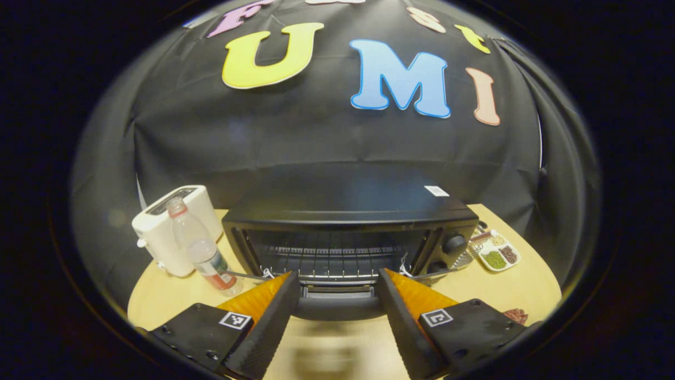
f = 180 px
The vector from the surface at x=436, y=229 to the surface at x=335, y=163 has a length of 37.1 cm.
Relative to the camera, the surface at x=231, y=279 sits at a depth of 23.5 cm.
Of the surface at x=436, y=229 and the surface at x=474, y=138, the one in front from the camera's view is the surface at x=436, y=229.
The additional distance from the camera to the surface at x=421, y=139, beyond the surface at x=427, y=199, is 25.9 cm.
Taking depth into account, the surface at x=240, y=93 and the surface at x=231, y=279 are 52.8 cm apart.
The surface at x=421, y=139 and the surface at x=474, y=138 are 25.5 cm apart.
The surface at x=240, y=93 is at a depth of 38.7 cm.
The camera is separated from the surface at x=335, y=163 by 51.3 cm.
